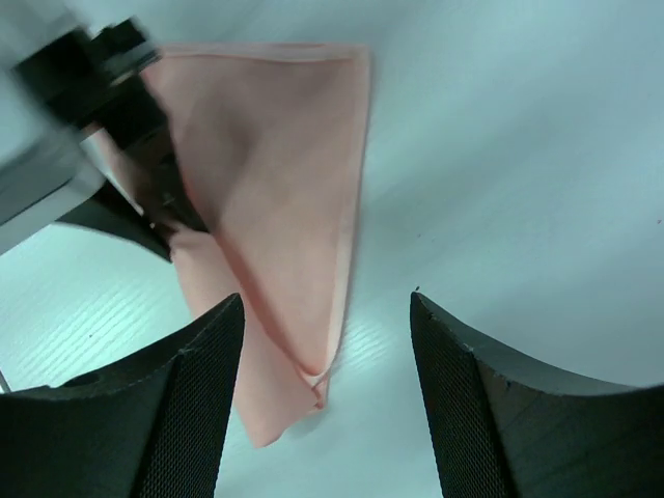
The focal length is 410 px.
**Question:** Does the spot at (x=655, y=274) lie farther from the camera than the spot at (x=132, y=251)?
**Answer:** no

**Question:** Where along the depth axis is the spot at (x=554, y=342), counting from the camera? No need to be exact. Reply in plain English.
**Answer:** The spot at (x=554, y=342) sits 0.20m from the camera.

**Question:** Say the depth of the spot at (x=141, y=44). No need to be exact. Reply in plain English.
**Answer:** The camera sees the spot at (x=141, y=44) at a depth of 0.14m.

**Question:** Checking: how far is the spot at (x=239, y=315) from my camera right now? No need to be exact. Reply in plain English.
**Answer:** The spot at (x=239, y=315) lies at roughly 0.14m from the camera.

